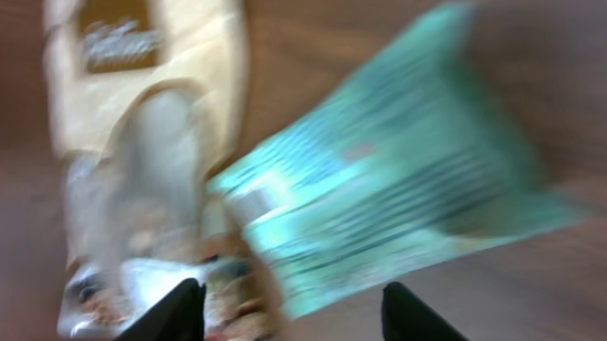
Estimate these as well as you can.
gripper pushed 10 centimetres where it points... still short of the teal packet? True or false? False
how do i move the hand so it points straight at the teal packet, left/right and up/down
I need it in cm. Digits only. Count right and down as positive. +3.7, -0.3
